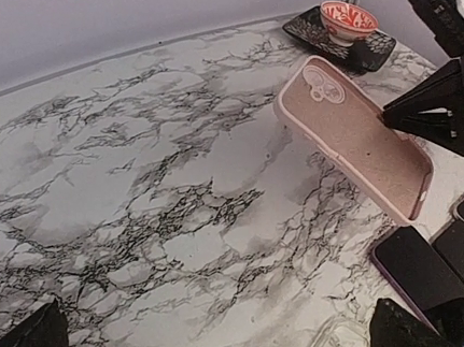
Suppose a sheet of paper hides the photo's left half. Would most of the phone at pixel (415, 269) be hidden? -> no
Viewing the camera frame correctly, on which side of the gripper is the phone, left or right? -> right
